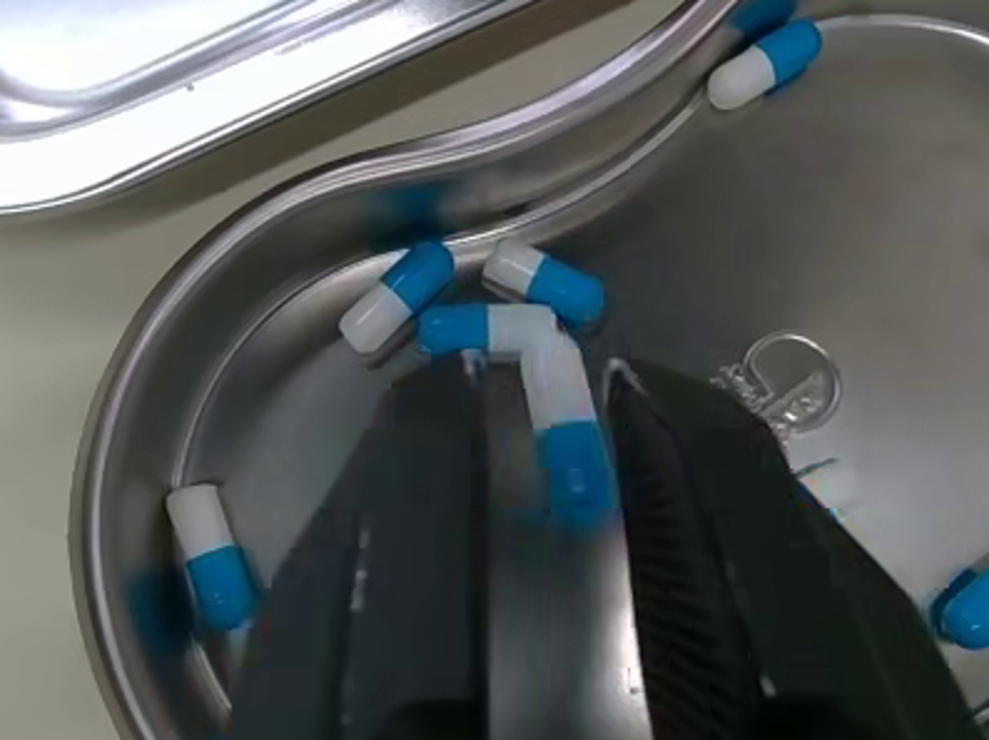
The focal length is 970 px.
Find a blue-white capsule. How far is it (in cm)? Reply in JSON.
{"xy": [212, 559], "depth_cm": 13.5}
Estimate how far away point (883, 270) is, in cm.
15.0
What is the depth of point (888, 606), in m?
0.065
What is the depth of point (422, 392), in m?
0.087
